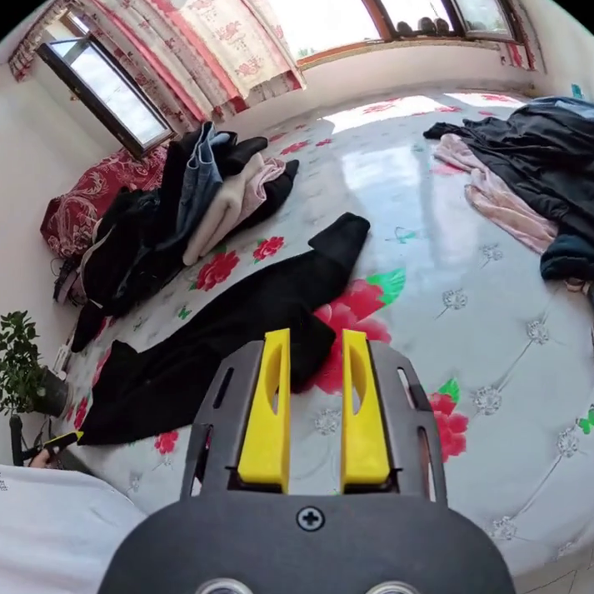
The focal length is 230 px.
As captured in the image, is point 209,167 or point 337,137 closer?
point 209,167

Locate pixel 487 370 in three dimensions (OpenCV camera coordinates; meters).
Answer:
(0.220, 0.074, 0.204)

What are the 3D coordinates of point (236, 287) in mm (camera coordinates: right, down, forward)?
(-119, -22, 450)

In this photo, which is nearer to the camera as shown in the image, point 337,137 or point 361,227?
point 361,227

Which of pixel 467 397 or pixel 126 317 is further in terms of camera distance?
pixel 126 317

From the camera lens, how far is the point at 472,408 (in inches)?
7.43

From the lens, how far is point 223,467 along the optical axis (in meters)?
0.05

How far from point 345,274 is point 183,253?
1.761 feet

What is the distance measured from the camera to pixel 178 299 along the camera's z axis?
2.014 ft

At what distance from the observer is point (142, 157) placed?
4.176 ft

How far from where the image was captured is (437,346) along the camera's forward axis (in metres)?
0.25

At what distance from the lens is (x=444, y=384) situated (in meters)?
0.22

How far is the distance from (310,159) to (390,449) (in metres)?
0.96

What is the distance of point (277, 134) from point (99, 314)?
1.49 metres

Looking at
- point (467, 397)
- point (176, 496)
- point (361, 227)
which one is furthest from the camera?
point (361, 227)

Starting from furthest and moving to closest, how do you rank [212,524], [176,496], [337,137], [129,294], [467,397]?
1. [337,137]
2. [129,294]
3. [176,496]
4. [467,397]
5. [212,524]

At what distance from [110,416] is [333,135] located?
128.2 centimetres

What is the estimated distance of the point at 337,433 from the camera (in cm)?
23.8

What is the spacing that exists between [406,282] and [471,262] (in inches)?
4.38

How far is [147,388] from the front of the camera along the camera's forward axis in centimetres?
39.6

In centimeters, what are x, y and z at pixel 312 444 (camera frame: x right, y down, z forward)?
(1.9, 17.5, 24.2)

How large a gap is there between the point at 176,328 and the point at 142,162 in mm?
1460

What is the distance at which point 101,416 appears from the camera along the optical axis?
0.40 meters
